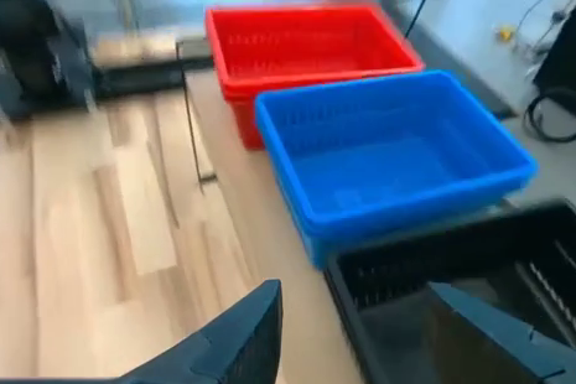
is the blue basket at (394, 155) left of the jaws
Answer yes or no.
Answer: No
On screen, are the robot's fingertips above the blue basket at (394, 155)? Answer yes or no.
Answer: No
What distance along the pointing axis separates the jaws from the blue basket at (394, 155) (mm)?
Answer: 226 mm
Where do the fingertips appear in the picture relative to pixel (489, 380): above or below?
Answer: Above
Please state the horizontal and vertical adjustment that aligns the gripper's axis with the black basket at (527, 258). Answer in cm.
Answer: 12.4 cm right / 5.6 cm down
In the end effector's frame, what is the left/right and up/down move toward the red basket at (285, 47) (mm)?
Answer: 45 mm left / 81 mm up
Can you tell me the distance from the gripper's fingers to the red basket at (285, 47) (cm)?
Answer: 34.0 cm
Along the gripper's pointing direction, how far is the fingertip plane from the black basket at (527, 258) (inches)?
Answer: 5.5 in
